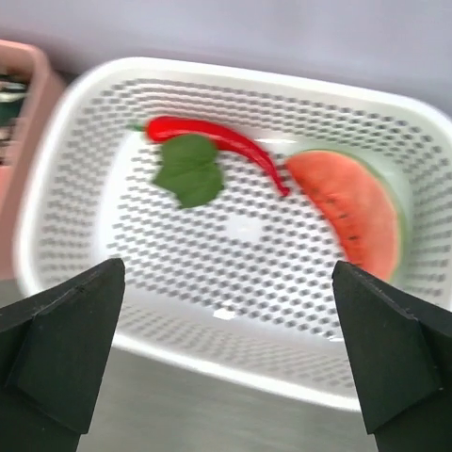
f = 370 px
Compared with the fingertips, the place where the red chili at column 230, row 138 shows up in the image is higher.
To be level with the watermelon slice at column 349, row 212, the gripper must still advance 0.142 m.
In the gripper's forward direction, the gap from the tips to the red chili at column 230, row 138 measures 0.217 m.
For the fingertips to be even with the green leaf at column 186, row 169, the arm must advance 0.196 m.
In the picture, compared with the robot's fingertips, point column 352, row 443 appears lower.
